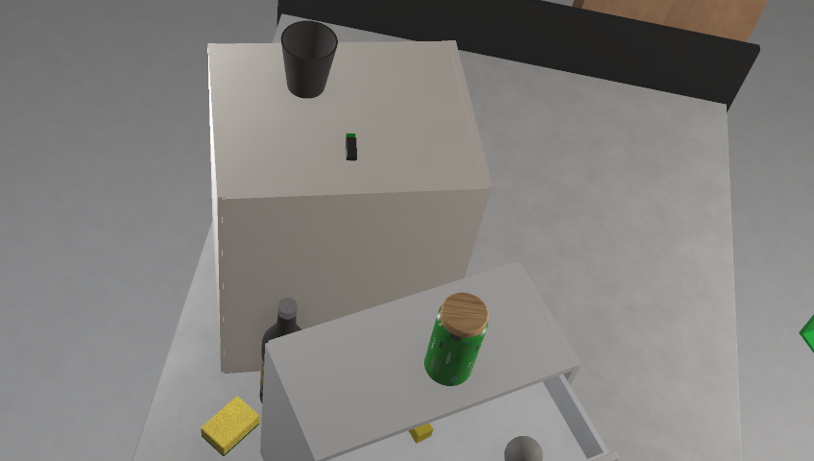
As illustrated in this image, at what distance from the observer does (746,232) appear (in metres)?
3.515

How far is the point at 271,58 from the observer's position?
1704 mm

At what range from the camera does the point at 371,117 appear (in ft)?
5.431

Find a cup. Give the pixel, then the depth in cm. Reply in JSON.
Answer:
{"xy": [308, 45], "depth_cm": 165.7}

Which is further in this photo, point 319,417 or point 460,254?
point 460,254

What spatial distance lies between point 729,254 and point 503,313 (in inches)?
31.95

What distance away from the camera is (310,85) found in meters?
1.634

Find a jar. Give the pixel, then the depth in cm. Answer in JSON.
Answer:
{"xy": [456, 339], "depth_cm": 144.9}

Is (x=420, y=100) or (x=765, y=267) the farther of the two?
(x=765, y=267)

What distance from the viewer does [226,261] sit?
1.651m

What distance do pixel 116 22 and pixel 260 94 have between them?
89.03 inches

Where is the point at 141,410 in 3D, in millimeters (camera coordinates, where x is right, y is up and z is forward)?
(-712, -483, 2865)

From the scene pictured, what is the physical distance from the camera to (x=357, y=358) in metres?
1.563

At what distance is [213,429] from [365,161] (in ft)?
1.861

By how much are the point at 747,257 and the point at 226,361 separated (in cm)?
211.0

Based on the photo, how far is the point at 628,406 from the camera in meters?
2.001

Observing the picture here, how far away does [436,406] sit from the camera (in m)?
1.533

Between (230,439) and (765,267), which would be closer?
(230,439)

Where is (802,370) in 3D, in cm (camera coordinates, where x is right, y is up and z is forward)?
(119.0, -42.1, 321.9)
